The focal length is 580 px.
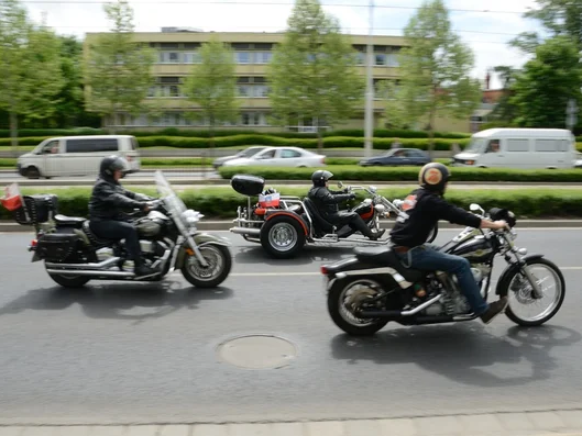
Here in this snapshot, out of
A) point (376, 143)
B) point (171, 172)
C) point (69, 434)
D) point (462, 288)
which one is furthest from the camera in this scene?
point (376, 143)

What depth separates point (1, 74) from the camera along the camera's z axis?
110ft

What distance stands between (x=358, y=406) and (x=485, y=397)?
40.8 inches

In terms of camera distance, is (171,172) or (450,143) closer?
(171,172)

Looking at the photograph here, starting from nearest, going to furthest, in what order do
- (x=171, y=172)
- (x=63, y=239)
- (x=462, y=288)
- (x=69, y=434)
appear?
(x=69, y=434)
(x=462, y=288)
(x=63, y=239)
(x=171, y=172)

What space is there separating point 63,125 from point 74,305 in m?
56.4

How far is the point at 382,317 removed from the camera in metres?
5.59

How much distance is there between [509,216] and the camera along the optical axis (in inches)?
223

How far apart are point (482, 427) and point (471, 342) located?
5.99ft

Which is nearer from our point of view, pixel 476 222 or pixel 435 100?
pixel 476 222

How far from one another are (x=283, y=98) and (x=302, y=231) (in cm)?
3096

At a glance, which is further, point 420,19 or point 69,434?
point 420,19

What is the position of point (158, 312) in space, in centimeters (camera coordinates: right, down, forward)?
(-152, 109, 665)

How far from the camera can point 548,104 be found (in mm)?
47461

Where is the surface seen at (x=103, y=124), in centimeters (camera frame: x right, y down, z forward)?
(-1938, -969, 5984)

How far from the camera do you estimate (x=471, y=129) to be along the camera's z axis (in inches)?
2889

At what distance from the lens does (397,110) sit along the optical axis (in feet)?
132

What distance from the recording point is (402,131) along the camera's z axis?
52233 mm

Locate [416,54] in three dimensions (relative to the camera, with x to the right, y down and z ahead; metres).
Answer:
(8.17, -10.68, 37.52)

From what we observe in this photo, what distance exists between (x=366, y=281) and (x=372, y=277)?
0.23 feet

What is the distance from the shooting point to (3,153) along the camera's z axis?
127 ft

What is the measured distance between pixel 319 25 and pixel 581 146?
2429cm

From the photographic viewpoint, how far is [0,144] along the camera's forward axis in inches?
1814
